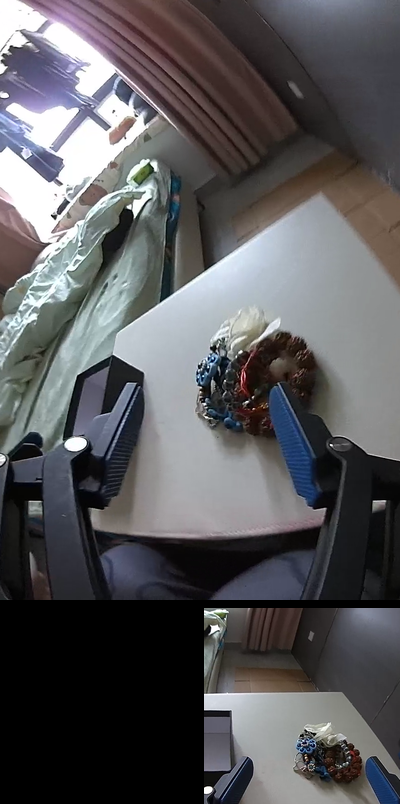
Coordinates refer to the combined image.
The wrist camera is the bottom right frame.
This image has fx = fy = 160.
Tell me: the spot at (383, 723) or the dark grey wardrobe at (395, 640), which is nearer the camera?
It's the dark grey wardrobe at (395, 640).
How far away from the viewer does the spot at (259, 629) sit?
Close to 1441 millimeters.
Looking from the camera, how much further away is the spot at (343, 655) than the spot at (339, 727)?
Just about 634 millimeters.
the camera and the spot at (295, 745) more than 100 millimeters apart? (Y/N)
Y
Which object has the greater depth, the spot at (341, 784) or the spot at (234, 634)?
The spot at (234, 634), by depth.
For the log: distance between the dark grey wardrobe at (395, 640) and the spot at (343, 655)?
About 421 millimeters.
